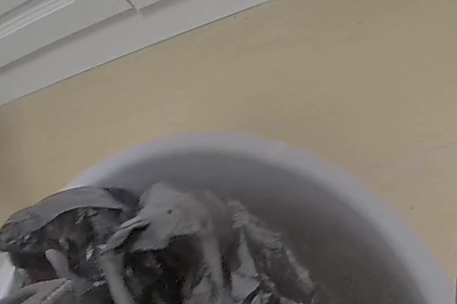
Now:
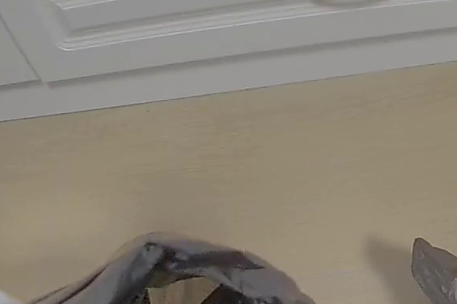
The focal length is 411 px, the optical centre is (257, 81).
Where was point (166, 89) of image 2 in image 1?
out of view
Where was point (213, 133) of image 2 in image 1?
[320, 22]
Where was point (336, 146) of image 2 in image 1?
[449, 10]
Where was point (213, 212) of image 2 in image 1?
[342, 96]
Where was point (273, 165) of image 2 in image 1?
[390, 40]
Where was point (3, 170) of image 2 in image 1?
[114, 109]
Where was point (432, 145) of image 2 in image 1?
out of view
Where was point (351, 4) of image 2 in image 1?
out of view
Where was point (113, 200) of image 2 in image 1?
[235, 108]
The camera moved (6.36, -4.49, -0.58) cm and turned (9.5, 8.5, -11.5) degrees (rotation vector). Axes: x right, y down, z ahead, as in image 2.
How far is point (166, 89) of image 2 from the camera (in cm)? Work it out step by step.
Match in image 1: out of view, so can't triangulate
Depth: about 53.7 cm
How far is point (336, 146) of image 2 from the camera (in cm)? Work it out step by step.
Match in image 1: (449, 10)
Lens distortion: too large to triangulate
Depth: about 48.8 cm
